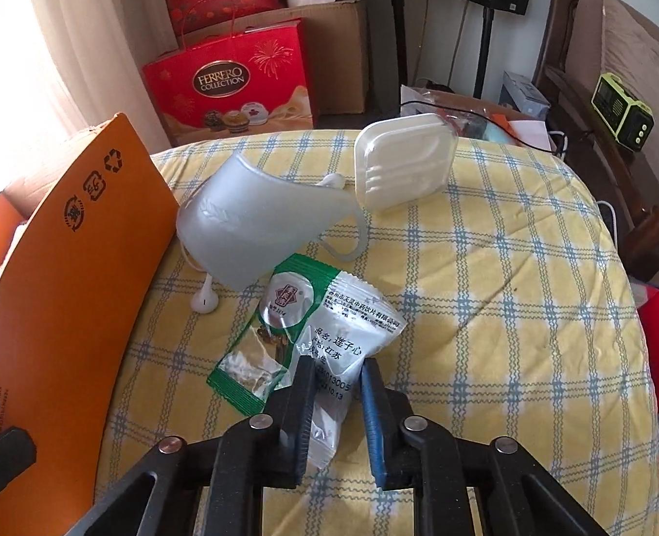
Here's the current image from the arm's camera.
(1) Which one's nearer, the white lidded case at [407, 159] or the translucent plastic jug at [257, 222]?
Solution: the translucent plastic jug
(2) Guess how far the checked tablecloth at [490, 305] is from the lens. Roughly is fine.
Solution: around 0.14 m
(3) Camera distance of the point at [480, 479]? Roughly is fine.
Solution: around 0.06 m
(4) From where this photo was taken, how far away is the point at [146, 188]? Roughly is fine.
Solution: around 0.15 m
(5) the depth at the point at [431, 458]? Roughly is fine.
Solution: around 0.06 m
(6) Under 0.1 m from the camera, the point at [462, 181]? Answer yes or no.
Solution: no
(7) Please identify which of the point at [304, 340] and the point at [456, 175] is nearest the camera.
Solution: the point at [304, 340]
